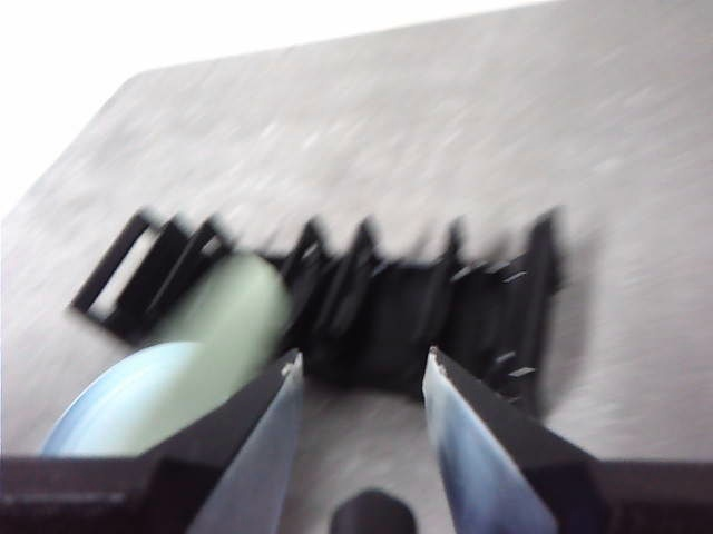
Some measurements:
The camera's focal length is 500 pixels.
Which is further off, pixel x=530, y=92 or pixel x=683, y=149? It would be pixel x=530, y=92.
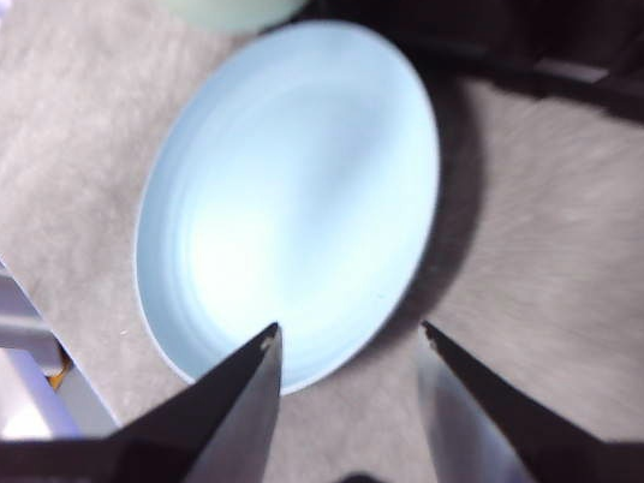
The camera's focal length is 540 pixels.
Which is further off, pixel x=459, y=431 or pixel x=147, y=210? It would be pixel x=147, y=210.
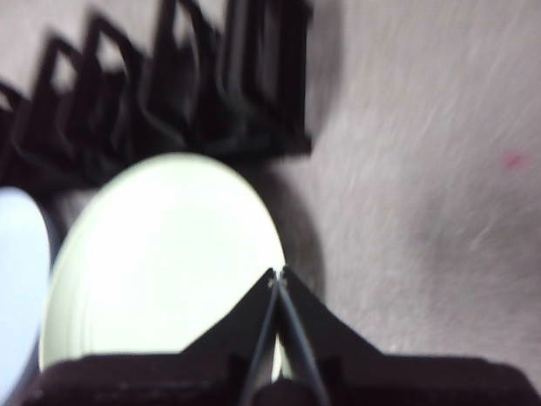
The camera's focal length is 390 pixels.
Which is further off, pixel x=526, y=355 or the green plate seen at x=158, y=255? It would be the green plate seen at x=158, y=255.
